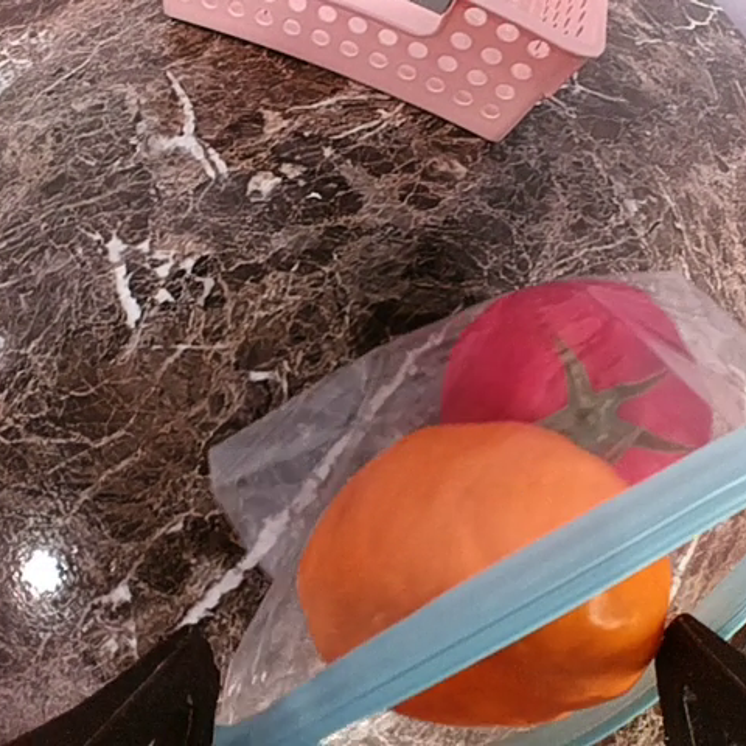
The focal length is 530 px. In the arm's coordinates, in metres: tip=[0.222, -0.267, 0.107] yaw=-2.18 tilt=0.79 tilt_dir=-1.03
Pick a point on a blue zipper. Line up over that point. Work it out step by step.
Blue zipper: at (689, 505)
Going straight down, the gripper lands at: (338, 598)
Offset right in the image: about 0.021 m
Offset up in the image: about 0.027 m
Image right, in the arm's axes = (cos(yaw), sin(yaw)) = (cos(-2.18), sin(-2.18)) = (-0.572, -0.820)
Image up, in the arm's axes = (-sin(yaw), cos(yaw)) = (0.820, -0.572)
Move = offset right * image right + offset up * image up = 0.021 * (-0.572, -0.820) + 0.027 * (0.820, -0.572) = (0.010, -0.033) m
Target = tip + move = (0.222, -0.267) + (0.010, -0.033) = (0.232, -0.300) m
Length of the move = sqrt(0.010^2 + (-0.033)^2) = 0.034 m
Lined up before moving (within 0.02 m)? 0.034 >= 0.02, so no
